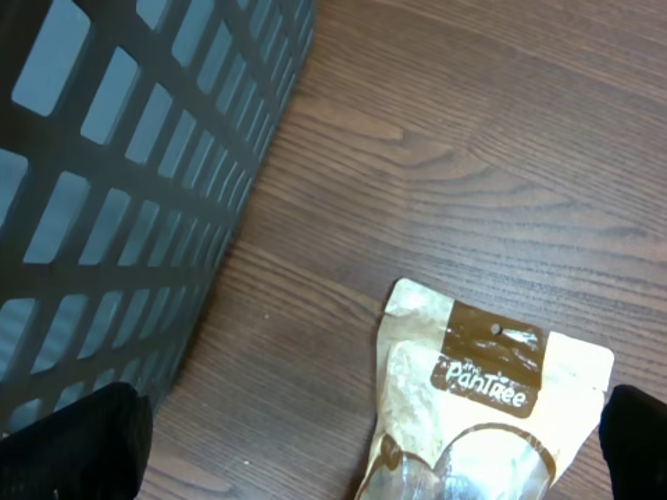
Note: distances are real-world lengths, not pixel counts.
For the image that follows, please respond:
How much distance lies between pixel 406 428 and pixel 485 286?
11.3 cm

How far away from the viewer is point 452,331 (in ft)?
1.010

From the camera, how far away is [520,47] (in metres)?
0.331

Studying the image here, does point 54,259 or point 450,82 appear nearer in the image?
point 54,259

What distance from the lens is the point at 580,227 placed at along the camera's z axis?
315 mm

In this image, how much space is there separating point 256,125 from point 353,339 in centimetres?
16.0

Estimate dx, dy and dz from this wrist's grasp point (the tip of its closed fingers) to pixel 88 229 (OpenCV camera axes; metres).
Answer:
(-0.081, -0.040, 0.049)

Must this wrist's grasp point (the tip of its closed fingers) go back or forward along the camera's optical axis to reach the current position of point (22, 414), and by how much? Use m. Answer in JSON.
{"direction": "forward", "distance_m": 0.053}

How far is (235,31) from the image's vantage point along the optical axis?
0.189m

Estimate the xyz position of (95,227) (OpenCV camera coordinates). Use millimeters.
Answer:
(-76, -7, 148)

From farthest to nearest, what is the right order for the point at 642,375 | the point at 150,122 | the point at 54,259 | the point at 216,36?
the point at 642,375, the point at 216,36, the point at 150,122, the point at 54,259

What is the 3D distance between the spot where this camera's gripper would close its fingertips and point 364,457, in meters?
0.250

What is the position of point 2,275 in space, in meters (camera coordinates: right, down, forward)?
(-0.083, 0.006, 0.117)

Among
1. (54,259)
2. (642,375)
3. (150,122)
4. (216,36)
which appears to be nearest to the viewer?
(54,259)

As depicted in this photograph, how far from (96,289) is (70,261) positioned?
0.023 metres

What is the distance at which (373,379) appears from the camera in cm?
32.1

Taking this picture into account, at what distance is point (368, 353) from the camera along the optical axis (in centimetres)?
32.3

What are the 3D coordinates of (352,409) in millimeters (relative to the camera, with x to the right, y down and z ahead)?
(14, 114, 321)

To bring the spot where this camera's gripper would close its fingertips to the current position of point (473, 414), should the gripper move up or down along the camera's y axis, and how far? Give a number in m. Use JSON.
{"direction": "down", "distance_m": 0.077}

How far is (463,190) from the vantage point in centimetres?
32.6

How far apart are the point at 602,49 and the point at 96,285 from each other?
366mm

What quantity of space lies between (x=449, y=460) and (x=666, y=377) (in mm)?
165

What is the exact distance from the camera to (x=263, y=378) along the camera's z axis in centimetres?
32.9

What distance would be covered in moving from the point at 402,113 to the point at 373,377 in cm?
19.5

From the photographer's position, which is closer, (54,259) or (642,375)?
(54,259)

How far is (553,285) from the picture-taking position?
314mm

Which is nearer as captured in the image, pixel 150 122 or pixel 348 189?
pixel 150 122
